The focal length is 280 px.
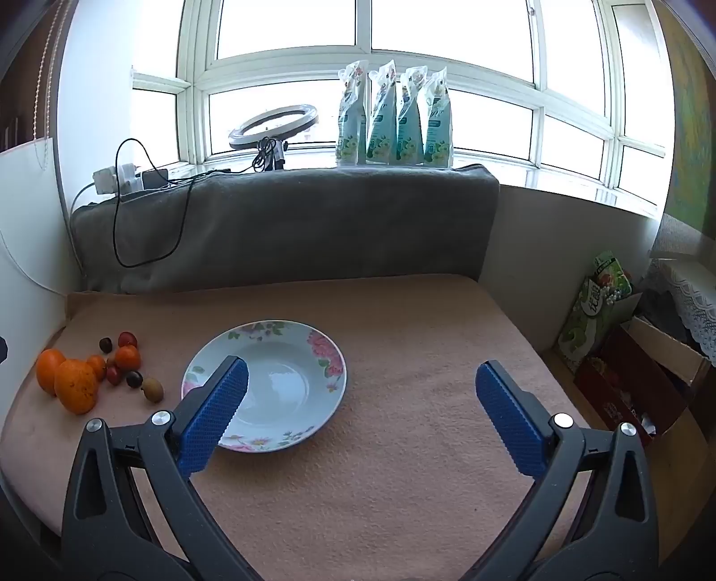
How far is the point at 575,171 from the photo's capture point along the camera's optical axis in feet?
3.83

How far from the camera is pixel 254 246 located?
392mm

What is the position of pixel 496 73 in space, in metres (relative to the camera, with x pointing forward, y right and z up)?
(0.906, 0.651, 0.988)

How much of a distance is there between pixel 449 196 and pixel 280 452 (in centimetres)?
40.5

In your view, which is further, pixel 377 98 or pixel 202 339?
pixel 377 98

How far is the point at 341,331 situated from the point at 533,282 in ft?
1.44

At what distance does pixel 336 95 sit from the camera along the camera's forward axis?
968 mm

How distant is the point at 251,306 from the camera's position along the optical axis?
15.93 inches

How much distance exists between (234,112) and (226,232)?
0.94 meters

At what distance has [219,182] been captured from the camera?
355mm

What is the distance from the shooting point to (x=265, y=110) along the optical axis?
0.96m

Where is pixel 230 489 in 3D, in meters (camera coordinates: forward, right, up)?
(0.170, -0.113, -0.181)

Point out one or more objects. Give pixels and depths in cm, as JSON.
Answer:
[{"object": "plate", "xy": [267, 384], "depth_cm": 28.2}]

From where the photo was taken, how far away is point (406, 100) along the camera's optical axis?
48.1 centimetres

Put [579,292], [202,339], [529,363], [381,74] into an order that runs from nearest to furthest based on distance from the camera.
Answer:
[529,363], [202,339], [381,74], [579,292]

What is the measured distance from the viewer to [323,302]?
0.41 metres

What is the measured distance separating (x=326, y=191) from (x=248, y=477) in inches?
14.22
